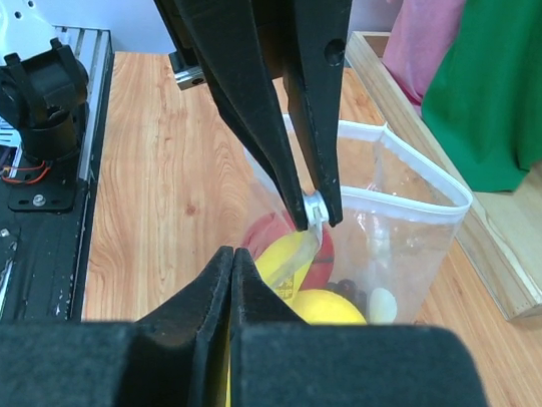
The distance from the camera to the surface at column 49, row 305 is 37.9 cm.
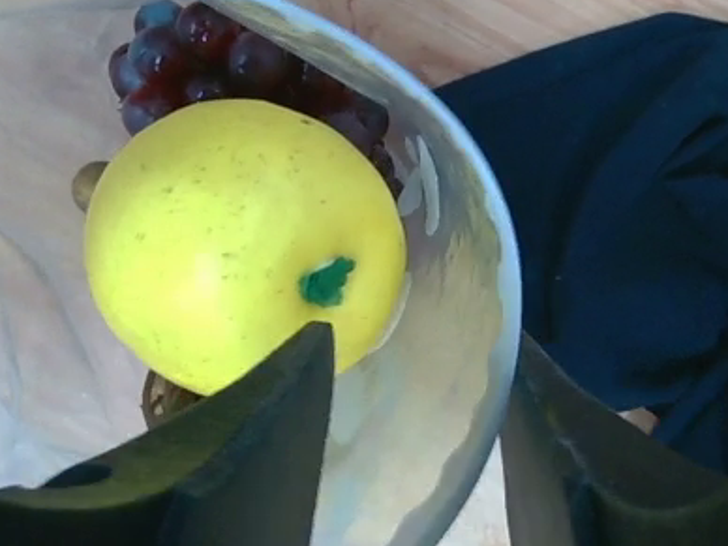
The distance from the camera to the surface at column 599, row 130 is 32.5 cm.
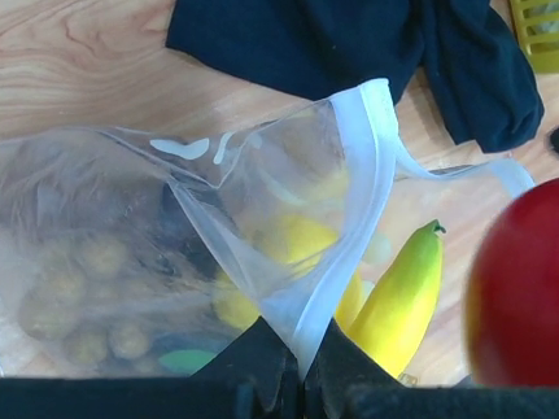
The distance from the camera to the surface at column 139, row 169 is 32.8 cm.
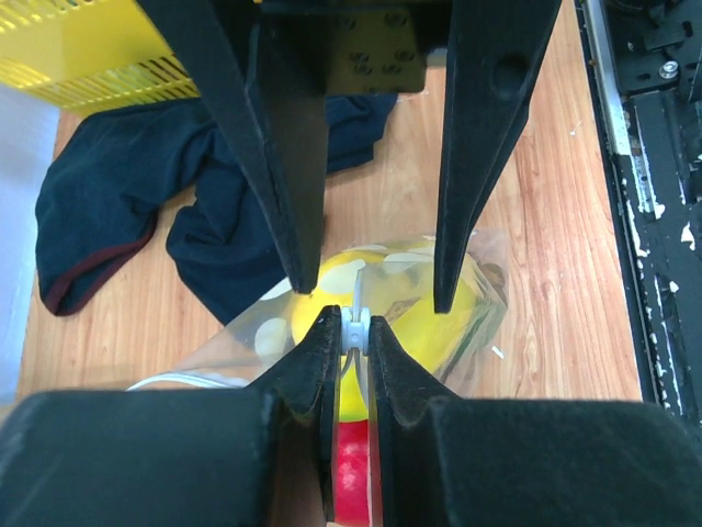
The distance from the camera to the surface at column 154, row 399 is 3.4 cm.
